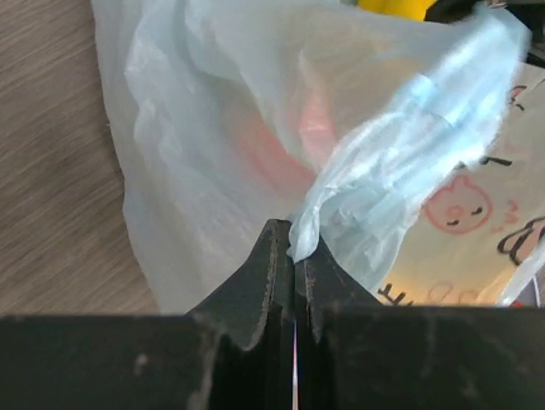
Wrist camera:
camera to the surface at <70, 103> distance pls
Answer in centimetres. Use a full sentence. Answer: The depth of the surface at <70, 103> is 33.7 cm.
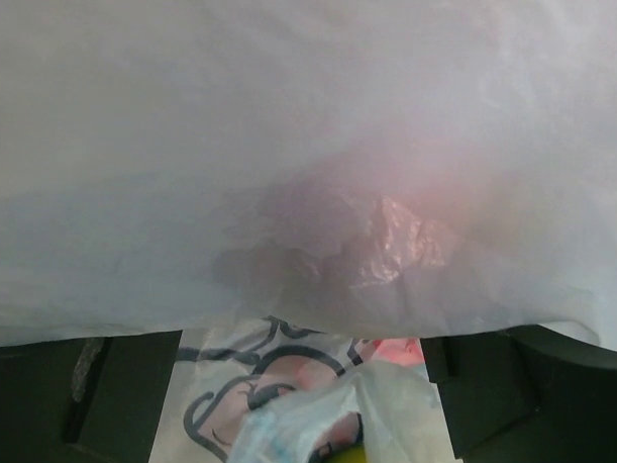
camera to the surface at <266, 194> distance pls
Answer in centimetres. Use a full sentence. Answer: The depth of the surface at <266, 194> is 10.5 cm.
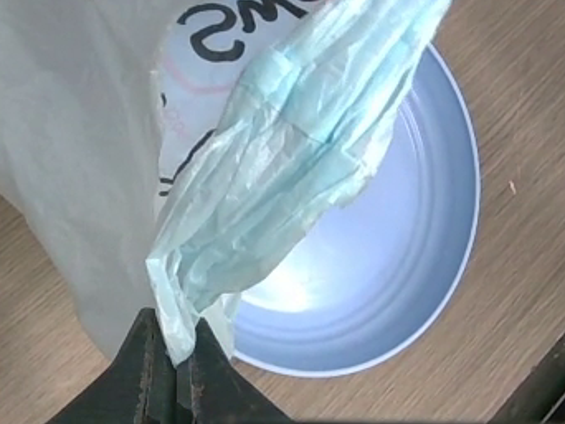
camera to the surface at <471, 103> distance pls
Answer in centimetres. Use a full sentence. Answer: The depth of the surface at <471, 103> is 41.1 cm.
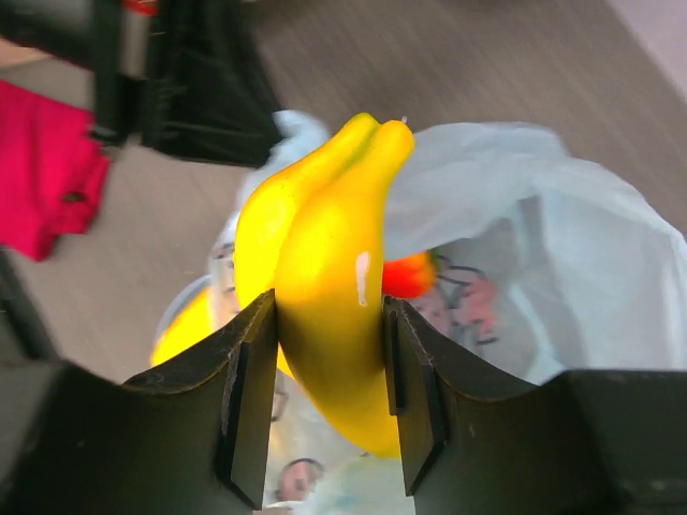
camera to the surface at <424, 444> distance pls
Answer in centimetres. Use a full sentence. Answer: The depth of the surface at <424, 444> is 8.9 cm.
